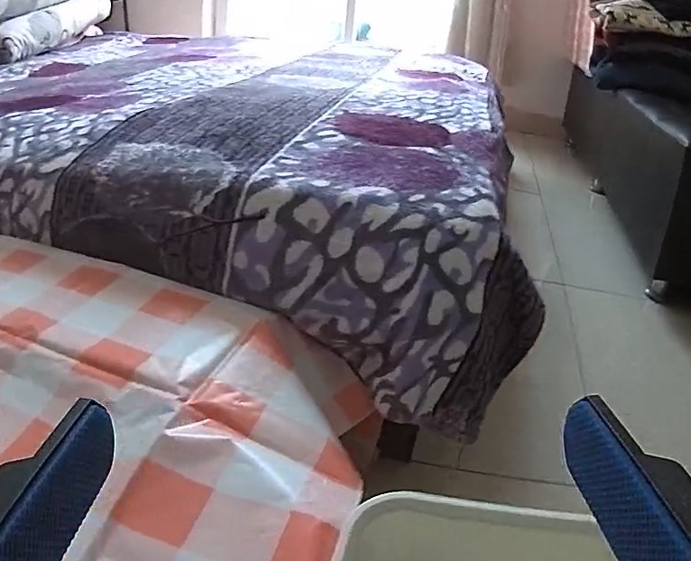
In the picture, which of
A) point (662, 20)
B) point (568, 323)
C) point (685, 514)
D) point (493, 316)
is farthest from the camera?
point (662, 20)

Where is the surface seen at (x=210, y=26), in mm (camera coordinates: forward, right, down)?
(2563, -687, -1284)

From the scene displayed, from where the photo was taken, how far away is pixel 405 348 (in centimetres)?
54.9

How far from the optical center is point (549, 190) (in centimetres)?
174.3

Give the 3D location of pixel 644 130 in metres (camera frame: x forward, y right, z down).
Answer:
(1.204, 0.745, -0.364)

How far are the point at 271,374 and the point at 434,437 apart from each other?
0.375 metres

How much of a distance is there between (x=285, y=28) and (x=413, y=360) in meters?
2.437

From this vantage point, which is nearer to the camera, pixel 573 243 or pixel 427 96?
pixel 427 96

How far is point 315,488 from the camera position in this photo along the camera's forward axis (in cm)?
38.0

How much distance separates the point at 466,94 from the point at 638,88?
2.294 feet

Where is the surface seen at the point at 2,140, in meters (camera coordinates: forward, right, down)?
(0.727, -0.534, -0.211)

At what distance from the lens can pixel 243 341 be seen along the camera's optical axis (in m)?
0.521

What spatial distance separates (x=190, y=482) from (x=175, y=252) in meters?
0.316

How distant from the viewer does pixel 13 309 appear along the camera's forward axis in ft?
1.619

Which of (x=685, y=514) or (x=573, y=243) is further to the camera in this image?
(x=573, y=243)

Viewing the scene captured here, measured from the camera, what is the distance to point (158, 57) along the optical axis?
4.768 feet

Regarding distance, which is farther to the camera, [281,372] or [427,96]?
[427,96]

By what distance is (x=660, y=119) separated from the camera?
1129mm

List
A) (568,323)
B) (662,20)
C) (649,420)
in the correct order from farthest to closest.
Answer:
(662,20)
(568,323)
(649,420)

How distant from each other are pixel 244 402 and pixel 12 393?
205 mm

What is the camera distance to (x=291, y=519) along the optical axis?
1.125 ft

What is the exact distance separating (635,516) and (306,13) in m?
2.780

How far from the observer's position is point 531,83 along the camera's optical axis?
2311mm
